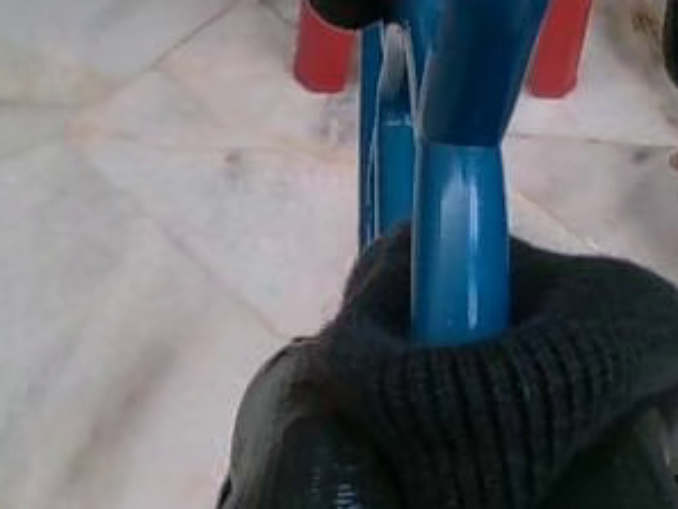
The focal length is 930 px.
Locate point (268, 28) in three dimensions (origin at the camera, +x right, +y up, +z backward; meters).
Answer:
(-0.088, 0.286, -1.203)

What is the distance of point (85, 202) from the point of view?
1012 mm

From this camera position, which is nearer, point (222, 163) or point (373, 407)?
point (373, 407)

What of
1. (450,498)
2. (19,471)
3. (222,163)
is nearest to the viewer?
(450,498)

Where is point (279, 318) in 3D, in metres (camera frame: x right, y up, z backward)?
(-0.058, -0.066, -0.935)

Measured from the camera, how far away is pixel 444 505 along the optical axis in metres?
0.063

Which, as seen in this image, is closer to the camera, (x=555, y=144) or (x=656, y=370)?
(x=656, y=370)

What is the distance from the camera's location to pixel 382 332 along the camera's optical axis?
0.075 meters

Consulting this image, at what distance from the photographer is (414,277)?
0.078 meters

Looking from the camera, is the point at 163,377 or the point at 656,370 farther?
the point at 163,377

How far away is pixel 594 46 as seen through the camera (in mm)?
1177

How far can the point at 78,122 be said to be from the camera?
1.072 metres

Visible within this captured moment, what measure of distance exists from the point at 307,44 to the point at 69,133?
0.977 feet

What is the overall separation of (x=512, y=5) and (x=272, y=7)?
119.8cm

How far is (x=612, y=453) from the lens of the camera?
6.4 centimetres

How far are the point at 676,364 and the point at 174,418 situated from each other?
845mm

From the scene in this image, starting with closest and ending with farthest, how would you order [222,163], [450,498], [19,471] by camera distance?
[450,498]
[19,471]
[222,163]

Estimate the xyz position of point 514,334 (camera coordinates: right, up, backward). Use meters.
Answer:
(0.013, -0.006, -0.068)

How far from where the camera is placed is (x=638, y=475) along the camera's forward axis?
2.44 inches

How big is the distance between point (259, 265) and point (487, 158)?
89.3 cm

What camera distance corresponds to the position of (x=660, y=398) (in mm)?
70

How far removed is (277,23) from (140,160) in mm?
293

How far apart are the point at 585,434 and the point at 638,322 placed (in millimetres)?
12
